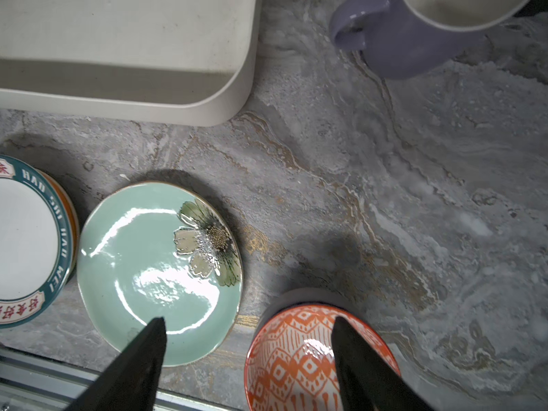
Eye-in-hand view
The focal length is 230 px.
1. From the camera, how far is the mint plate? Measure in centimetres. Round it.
26 cm
